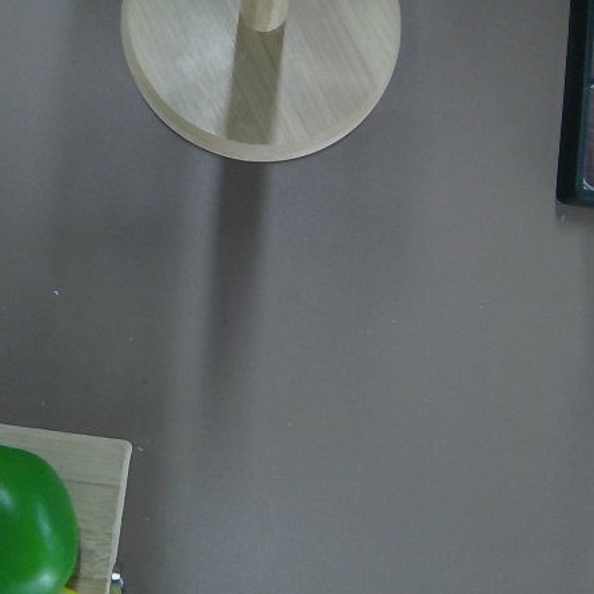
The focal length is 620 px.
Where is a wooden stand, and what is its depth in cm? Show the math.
Pixel: (260, 67)
Opposite edges: (132, 74), (391, 74)
Size in pixels = 391 − 132 = 259 px
Actual size ≈ 13.9 cm
Depth = focal length × actual size / size in pixels = 620 × 13.9 / 259 = 33.3 cm
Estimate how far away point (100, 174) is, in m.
0.329
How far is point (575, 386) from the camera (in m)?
0.329
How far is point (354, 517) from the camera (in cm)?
31.9
